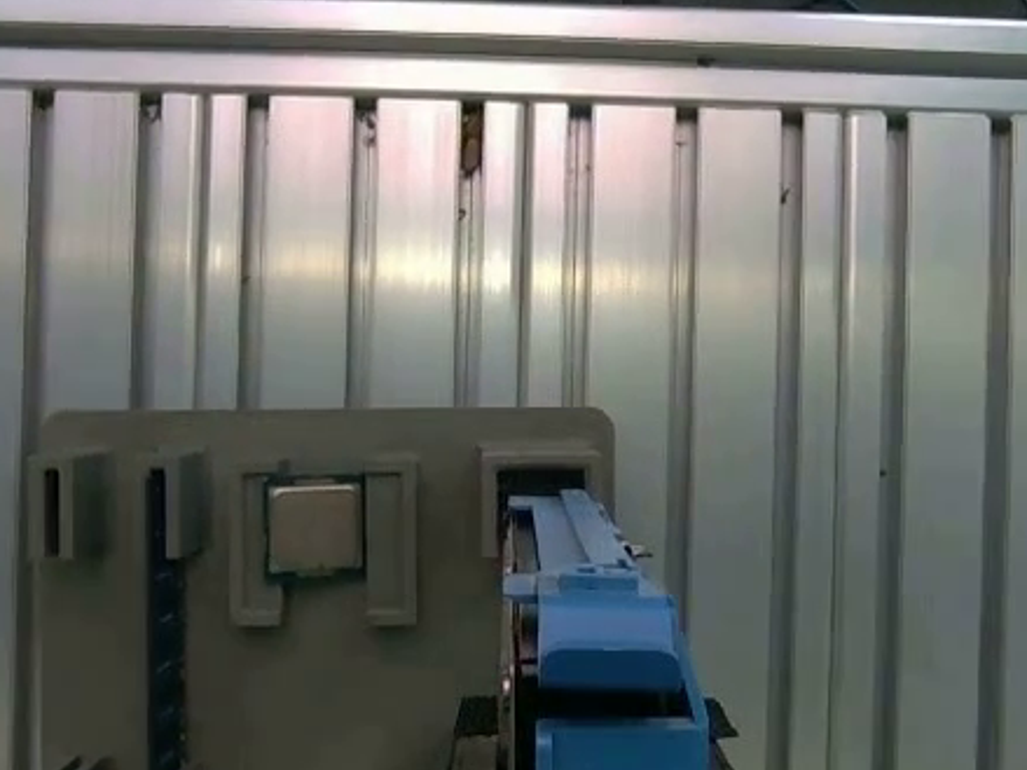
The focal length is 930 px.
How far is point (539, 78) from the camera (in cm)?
34.6
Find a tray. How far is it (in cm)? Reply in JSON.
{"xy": [368, 722], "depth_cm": 33.4}
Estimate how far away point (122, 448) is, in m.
0.332
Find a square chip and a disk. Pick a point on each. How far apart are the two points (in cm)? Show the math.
Square chip: at (314, 527), depth ~ 32.6 cm
Disk: at (600, 722), depth ~ 11.7 cm
Gap across the image ~ 8.3 cm
Depth gap = 32.6 - 11.7 = 20.9 cm
Straight-line distance = sqrt(gap across the image**2 + depth gap**2) = sqrt(8.3**2 + 20.9**2) = 22.5 cm
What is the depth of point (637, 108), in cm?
34.8
